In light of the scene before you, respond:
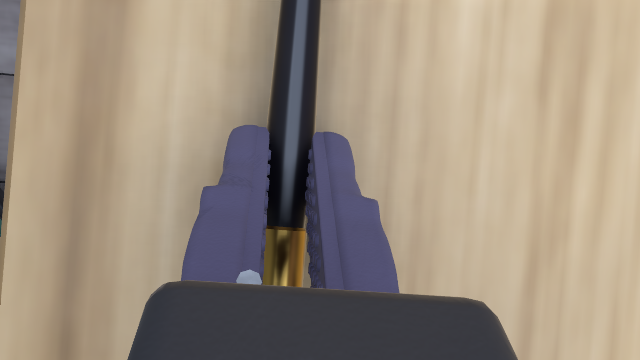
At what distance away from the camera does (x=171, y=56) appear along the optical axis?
18.4 centimetres

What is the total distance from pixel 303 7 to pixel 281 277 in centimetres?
7.4

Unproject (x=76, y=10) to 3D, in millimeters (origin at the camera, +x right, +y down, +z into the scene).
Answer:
(-77, -53, 181)

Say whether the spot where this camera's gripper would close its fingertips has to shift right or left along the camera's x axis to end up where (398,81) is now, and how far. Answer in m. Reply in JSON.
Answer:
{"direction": "right", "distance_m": 0.036}

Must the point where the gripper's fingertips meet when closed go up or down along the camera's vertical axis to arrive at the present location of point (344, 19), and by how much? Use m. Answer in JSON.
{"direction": "up", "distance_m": 0.046}

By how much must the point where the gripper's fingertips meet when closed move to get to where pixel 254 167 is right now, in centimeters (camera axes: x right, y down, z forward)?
(-0.7, 0.4, -2.8)

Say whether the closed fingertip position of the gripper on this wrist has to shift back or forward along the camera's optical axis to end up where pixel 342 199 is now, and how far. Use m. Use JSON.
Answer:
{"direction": "back", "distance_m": 0.039}

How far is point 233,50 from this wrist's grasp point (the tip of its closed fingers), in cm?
4.3

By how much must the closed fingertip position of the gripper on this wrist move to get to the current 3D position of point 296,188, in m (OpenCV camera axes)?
(0.003, 0.010, -0.012)

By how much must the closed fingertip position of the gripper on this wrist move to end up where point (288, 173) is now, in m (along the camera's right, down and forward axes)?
(0.001, 0.006, -0.012)

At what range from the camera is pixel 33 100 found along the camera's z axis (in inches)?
7.08

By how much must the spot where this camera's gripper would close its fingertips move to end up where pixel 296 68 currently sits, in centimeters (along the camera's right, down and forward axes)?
(0.3, -2.3, -1.1)

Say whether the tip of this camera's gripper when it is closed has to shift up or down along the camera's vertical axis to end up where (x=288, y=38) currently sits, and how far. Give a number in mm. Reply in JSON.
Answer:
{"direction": "up", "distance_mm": 32}

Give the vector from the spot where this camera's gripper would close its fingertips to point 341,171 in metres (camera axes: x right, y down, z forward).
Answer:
(0.015, 0.005, -0.025)

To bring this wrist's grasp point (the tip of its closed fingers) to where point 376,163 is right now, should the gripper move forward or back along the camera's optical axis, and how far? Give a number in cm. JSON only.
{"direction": "forward", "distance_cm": 2.3}

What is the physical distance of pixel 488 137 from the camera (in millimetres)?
196

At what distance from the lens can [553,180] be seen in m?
0.198

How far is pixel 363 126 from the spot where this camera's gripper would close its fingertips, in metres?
0.034
